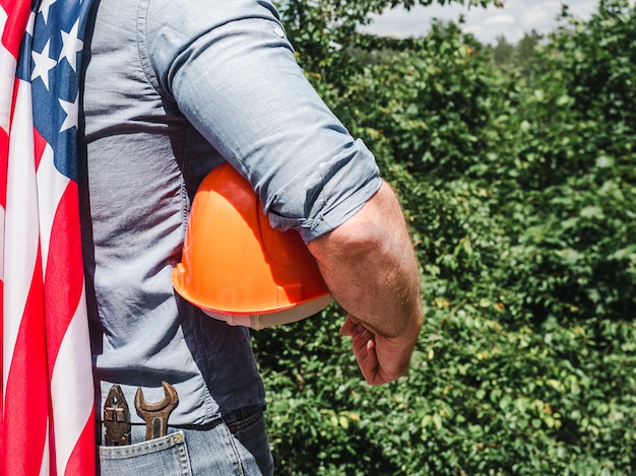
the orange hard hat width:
0.20 m.
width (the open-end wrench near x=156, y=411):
0.05 m.
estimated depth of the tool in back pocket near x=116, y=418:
1.39 m.
